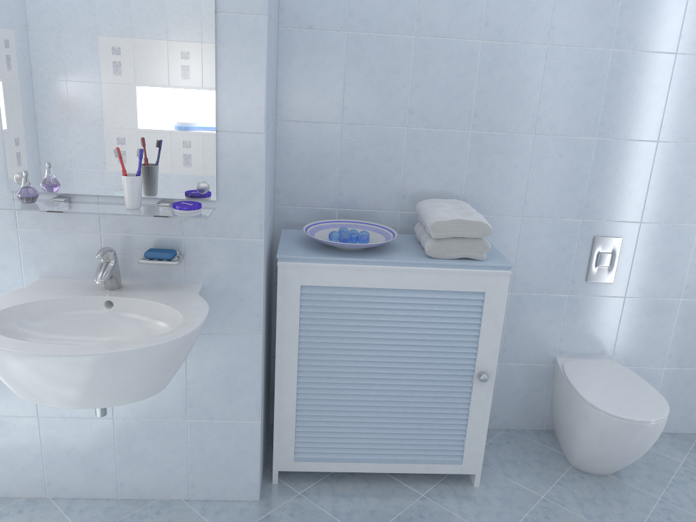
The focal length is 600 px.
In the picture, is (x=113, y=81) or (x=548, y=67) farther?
(x=548, y=67)

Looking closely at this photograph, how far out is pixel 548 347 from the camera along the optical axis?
8.73 feet

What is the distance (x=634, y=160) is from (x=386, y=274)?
1.17 meters

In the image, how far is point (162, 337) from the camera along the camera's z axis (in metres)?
1.57

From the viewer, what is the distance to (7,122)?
1769 mm

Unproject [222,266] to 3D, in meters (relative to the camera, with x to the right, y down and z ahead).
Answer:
(-0.40, 0.02, 1.94)

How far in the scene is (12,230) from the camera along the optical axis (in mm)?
1873

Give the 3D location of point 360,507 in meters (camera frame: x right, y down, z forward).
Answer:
(0.05, 0.91, 2.22)

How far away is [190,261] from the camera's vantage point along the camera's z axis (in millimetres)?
1932

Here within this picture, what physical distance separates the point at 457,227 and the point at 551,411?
121 centimetres

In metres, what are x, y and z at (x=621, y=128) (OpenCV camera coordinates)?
(1.08, -0.53, 2.38)

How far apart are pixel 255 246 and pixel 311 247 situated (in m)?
0.28

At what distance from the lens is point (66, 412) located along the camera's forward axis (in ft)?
6.80

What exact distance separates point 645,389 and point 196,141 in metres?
1.96

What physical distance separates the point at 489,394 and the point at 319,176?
1.06m

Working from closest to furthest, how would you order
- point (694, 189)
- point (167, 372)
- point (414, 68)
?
point (167, 372) → point (414, 68) → point (694, 189)

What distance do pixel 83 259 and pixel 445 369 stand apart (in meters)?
1.30

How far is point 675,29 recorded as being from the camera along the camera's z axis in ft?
7.47

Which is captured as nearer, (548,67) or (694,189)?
(548,67)

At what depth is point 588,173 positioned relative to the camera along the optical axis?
2.43 m

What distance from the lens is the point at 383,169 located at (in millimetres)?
2383

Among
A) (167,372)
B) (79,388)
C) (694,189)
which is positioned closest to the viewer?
(79,388)
